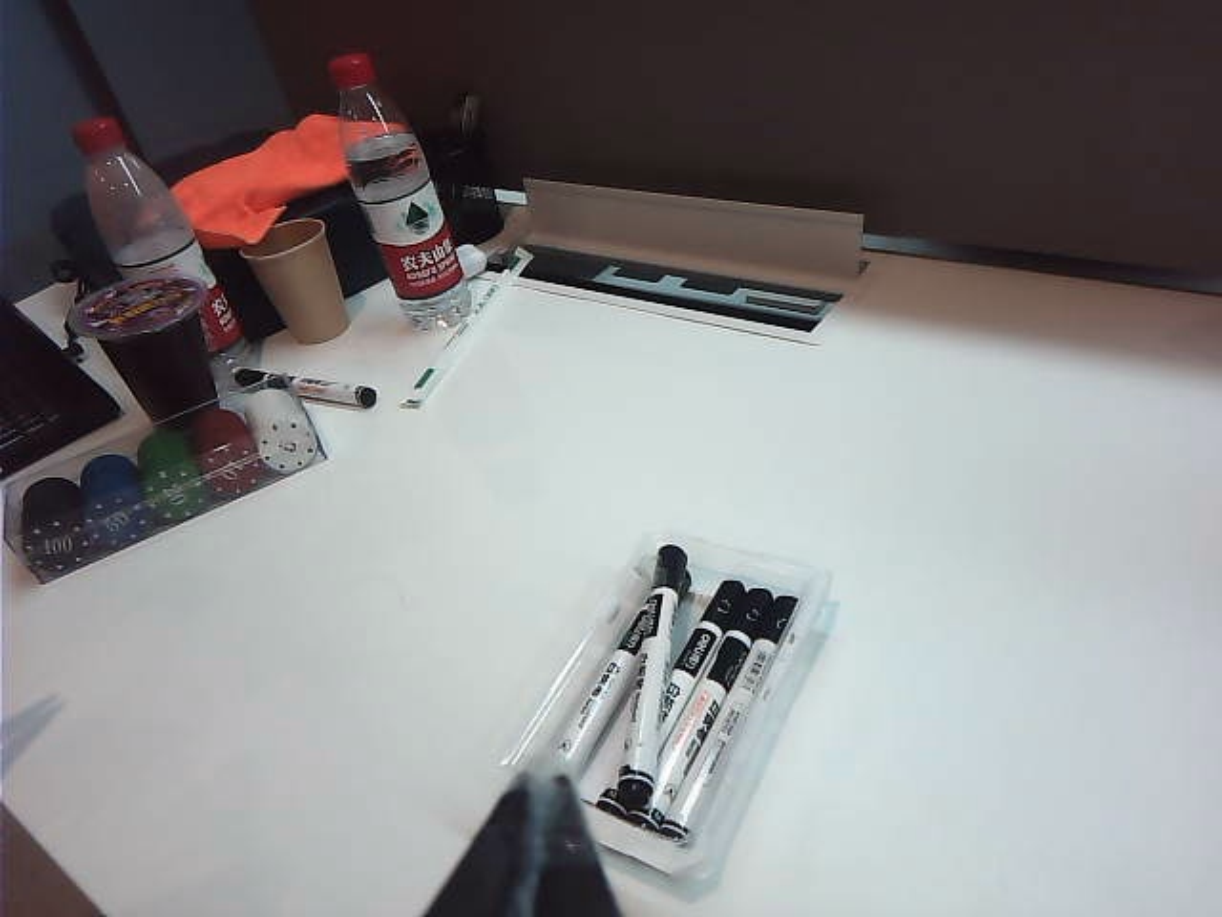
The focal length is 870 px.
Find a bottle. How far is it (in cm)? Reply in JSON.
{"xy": [388, 170], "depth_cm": 70.0}
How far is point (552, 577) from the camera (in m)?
0.516
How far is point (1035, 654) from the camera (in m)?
0.424
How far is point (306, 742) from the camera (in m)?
0.452
